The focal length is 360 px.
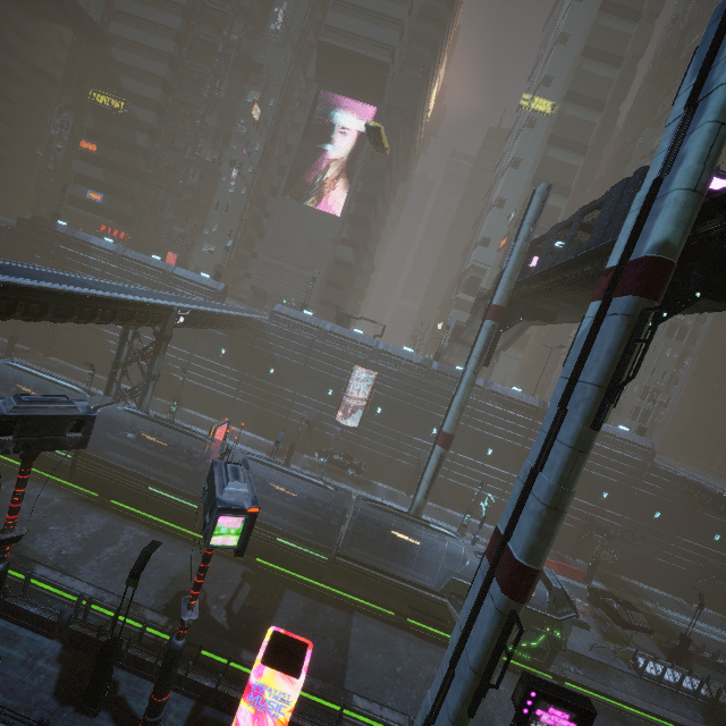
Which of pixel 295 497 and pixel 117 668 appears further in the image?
pixel 295 497

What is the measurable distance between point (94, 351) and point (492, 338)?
135 feet

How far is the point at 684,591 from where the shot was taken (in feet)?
122

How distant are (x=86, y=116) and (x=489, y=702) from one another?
72.0 meters

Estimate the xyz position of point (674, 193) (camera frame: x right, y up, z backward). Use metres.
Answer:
(8.05, 4.38, -9.38)

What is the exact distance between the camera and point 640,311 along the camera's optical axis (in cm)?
952

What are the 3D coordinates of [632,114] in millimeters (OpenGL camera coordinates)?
(50747, 46901, -68375)

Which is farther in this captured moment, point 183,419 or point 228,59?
point 228,59

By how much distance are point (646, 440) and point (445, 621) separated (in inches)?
1169

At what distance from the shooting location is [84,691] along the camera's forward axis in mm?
12438

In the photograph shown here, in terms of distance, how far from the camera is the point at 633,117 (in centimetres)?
6744

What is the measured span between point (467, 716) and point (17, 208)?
84.8 metres

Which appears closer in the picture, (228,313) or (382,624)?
(382,624)

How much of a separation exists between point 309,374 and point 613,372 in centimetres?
3136

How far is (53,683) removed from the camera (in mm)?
12352

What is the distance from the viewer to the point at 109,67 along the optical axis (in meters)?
47.4

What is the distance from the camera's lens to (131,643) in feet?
44.1

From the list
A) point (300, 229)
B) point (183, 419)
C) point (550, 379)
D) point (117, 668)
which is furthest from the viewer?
point (550, 379)

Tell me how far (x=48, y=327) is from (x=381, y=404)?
120 ft

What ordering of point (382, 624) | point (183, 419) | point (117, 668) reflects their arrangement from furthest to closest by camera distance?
1. point (183, 419)
2. point (382, 624)
3. point (117, 668)

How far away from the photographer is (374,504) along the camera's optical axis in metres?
21.9

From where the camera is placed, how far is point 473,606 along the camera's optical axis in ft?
37.9

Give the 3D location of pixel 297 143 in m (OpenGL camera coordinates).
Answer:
(-8.53, 28.70, -47.47)
